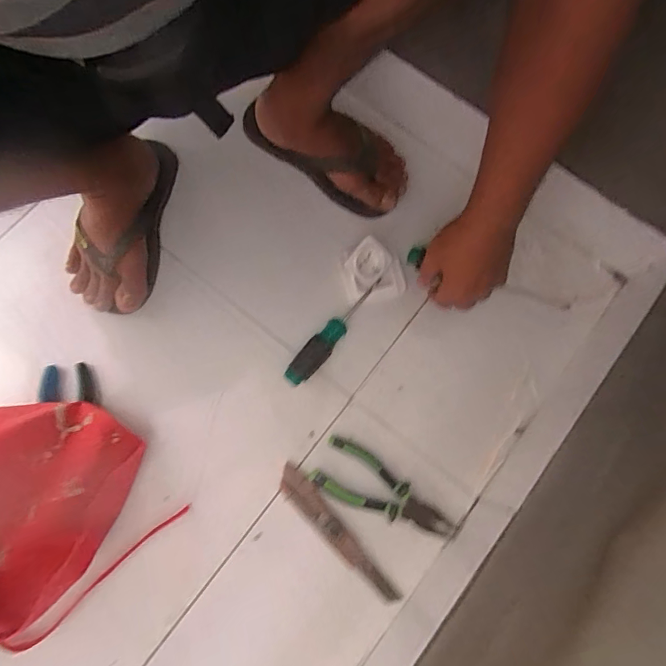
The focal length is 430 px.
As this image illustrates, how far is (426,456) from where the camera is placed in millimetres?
526

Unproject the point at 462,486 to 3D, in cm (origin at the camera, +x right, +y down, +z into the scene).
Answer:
(15.4, 18.2, 51.6)

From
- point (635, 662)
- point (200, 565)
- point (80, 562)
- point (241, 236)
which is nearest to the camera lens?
point (635, 662)

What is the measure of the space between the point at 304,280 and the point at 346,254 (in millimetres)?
67

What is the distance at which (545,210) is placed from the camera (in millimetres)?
569

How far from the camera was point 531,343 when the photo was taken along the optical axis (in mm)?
555

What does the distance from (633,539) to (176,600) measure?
1.469ft

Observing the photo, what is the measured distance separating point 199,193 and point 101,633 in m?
0.55

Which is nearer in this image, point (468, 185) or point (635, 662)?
point (635, 662)

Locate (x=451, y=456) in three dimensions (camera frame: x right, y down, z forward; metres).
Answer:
(0.143, 0.150, 0.527)

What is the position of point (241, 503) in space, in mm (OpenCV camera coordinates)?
(-108, 200, 509)

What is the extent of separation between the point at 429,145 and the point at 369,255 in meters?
0.21

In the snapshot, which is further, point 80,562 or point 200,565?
point 200,565

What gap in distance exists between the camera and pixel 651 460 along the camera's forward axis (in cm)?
31.3

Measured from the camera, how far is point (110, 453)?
470 millimetres

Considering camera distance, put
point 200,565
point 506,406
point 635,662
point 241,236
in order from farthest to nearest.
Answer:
point 241,236, point 506,406, point 200,565, point 635,662

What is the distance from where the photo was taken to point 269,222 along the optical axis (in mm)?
607

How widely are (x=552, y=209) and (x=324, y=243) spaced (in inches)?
11.88

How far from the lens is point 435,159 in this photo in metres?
0.64

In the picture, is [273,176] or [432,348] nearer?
[432,348]

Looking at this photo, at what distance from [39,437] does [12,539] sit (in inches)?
3.96

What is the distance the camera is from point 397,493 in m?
0.51

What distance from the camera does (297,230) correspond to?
0.60m
